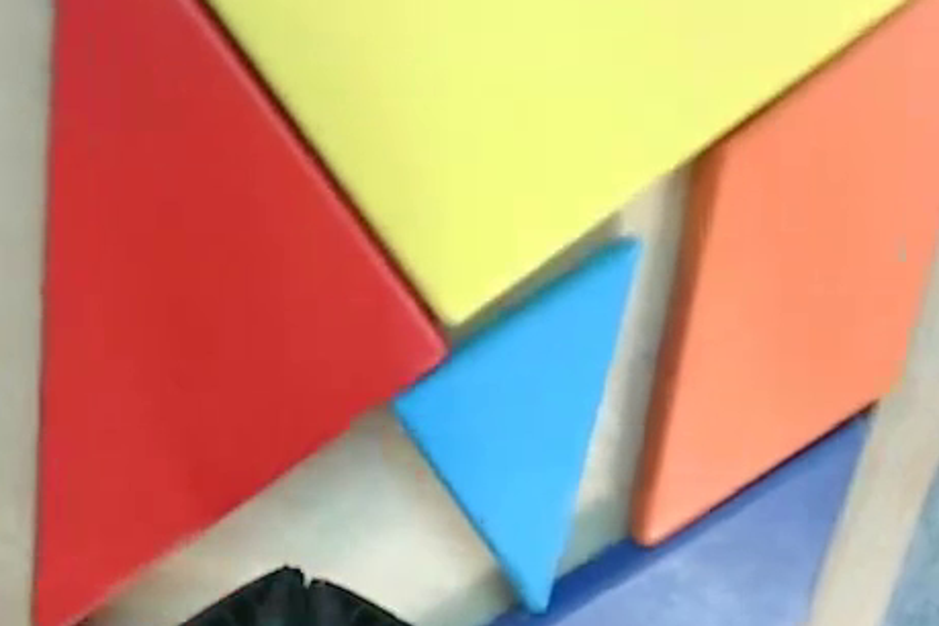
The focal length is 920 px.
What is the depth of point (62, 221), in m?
0.11
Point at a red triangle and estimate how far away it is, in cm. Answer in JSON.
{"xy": [230, 318], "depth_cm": 11.1}
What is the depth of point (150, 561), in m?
0.12
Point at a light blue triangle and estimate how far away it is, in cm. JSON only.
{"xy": [502, 416], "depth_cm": 11.4}
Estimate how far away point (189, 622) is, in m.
0.11
